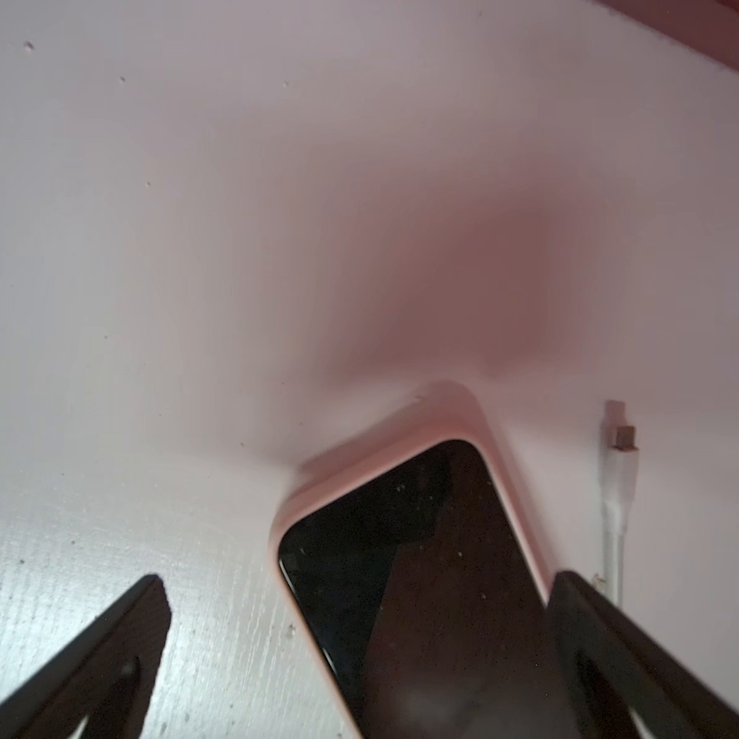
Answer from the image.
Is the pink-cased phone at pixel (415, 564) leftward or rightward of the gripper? I'd say right.
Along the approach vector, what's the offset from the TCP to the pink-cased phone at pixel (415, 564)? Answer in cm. Close to 3 cm.
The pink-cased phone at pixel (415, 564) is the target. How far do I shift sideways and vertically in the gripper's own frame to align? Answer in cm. Go 2 cm to the right and 3 cm down.
